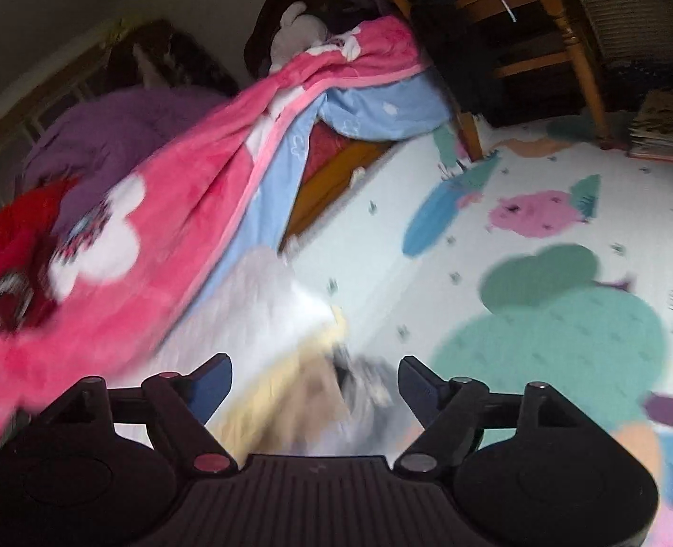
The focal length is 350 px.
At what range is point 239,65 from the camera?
2.21 meters

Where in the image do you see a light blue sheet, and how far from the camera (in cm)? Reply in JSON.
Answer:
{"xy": [277, 163], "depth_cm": 54.0}

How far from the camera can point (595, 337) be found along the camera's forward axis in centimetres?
34.9

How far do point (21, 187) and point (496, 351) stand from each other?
1304 mm

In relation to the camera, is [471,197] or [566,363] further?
[471,197]

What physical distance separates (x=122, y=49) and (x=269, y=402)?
296.5cm

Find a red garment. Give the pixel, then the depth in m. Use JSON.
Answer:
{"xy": [13, 251], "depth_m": 0.325}

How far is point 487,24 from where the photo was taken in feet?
1.82

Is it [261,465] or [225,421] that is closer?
[261,465]

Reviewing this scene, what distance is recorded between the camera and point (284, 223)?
55.6cm

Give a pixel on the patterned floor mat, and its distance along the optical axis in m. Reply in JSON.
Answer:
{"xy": [533, 289], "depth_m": 0.465}

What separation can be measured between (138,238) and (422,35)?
27.61 inches

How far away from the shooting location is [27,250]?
1.144ft

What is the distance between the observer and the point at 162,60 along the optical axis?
6.700 feet

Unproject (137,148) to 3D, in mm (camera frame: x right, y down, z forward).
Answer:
(-572, -365, 853)

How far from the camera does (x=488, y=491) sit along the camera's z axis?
0.158 ft

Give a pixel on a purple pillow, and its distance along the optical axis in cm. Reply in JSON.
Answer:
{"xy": [107, 133], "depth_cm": 83.2}

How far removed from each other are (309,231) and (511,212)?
0.39 m

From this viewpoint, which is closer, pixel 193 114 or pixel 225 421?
pixel 225 421

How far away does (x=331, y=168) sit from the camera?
24.86 inches

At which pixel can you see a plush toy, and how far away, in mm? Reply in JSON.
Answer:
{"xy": [296, 29], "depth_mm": 808}

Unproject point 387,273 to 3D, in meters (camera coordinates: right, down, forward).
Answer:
(0.102, 0.000, 0.701)
